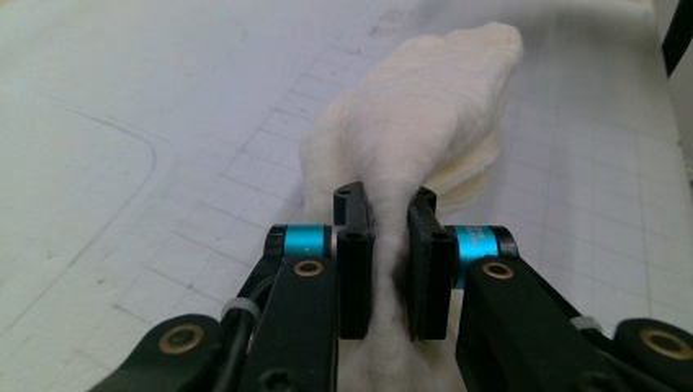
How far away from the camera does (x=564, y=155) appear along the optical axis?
0.701ft

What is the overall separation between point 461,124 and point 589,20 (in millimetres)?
282

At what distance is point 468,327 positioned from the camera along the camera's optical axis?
72 millimetres

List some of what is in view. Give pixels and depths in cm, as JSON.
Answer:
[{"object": "cream cloth", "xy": [425, 123], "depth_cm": 12.4}]

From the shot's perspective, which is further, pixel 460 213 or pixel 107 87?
pixel 107 87

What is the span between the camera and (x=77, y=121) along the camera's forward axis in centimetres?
21.3

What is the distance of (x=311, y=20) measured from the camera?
301 millimetres

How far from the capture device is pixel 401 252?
9.3 cm

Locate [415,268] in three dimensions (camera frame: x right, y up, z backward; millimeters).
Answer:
(17, -18, -86)

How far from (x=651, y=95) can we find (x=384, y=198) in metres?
0.27

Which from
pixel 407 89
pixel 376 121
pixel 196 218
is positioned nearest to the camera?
pixel 376 121

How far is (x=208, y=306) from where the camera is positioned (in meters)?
0.15

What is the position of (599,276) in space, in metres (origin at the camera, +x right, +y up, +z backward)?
(0.120, -0.039, -0.166)

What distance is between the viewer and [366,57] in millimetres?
270

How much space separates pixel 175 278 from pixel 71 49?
21.6cm

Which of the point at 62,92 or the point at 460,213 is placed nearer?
the point at 460,213

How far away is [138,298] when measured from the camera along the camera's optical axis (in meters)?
0.15

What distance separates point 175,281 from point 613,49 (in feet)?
1.17
